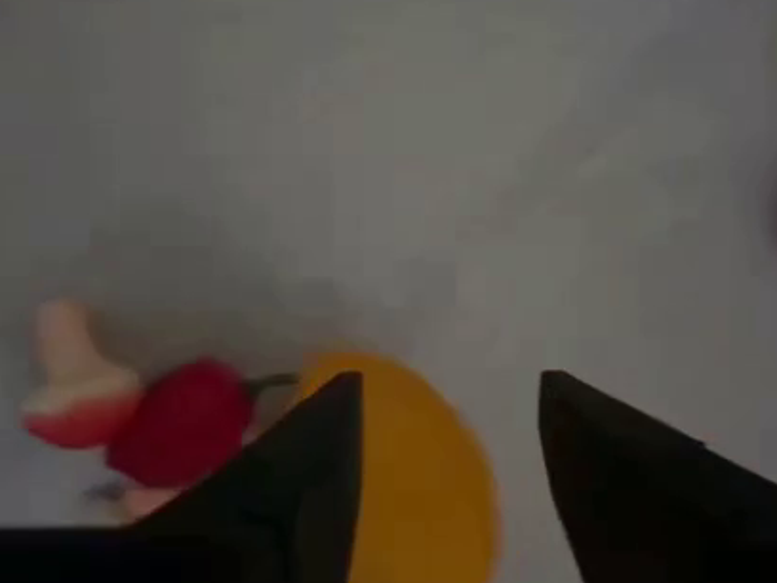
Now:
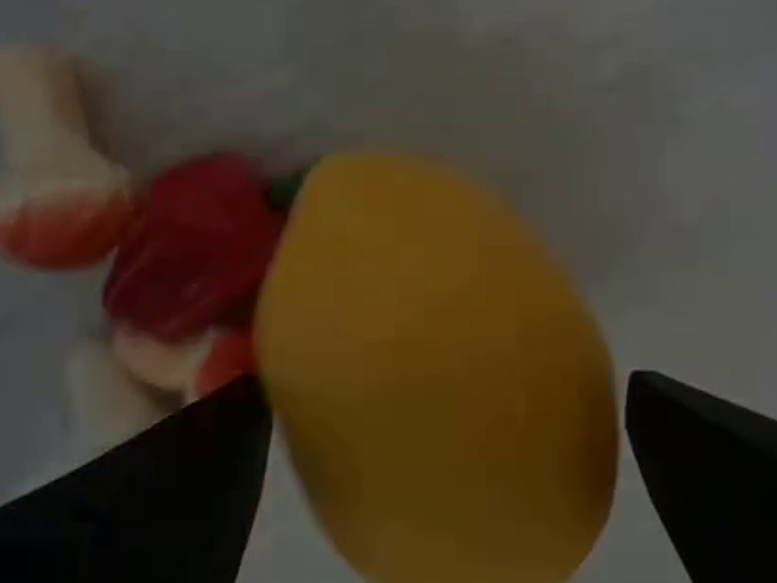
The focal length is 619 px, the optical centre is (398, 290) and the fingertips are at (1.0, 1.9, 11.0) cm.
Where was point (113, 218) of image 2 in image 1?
[126, 407]
